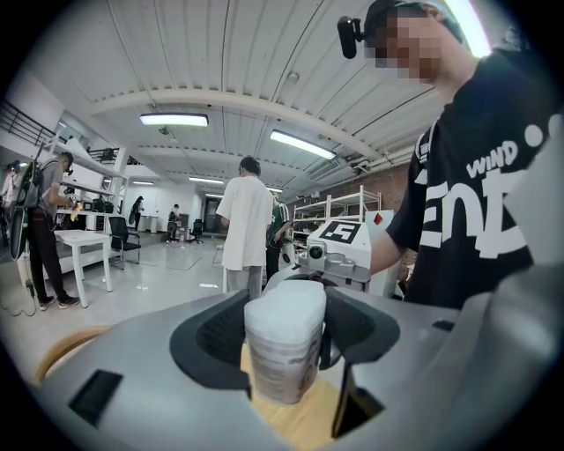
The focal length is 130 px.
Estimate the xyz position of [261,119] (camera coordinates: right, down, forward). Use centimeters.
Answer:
(-39.4, -182.0, 191.7)

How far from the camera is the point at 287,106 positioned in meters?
1.593

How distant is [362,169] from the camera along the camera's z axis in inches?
99.45

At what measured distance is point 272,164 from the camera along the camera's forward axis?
3569 mm

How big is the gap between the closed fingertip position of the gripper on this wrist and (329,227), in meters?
0.129

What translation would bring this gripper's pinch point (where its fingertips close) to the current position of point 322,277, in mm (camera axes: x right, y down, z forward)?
(43, 17, 55)

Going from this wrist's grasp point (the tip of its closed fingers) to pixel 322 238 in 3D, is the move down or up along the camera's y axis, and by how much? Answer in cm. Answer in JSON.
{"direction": "up", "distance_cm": 3.4}

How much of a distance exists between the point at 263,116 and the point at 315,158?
167.4 cm

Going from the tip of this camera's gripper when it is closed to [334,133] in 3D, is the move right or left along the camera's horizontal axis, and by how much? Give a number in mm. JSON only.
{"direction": "right", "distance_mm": 822}

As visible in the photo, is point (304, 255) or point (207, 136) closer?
point (304, 255)

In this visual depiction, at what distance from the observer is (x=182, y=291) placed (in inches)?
63.40

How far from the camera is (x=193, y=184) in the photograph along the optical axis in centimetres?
440.9

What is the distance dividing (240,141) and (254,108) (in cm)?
124.2

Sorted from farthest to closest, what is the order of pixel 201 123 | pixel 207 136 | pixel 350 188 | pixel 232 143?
pixel 350 188, pixel 232 143, pixel 207 136, pixel 201 123

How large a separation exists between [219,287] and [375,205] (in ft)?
11.419

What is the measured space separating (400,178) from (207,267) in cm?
456.7

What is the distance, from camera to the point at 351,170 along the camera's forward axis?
2.795 m

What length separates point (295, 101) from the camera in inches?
59.71

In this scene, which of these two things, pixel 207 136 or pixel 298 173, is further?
pixel 298 173

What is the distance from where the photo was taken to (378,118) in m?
1.466

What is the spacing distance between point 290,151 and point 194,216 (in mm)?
4223

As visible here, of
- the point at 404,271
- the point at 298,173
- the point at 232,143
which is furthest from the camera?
the point at 298,173

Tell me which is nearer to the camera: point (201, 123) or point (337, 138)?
point (201, 123)

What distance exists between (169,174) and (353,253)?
19.545 feet

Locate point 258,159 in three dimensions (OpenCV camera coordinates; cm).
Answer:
(-70.4, -180.0, 341.7)

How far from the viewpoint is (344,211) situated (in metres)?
3.309

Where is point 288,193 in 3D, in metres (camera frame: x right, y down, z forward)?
(0.174, -1.260, 5.190)
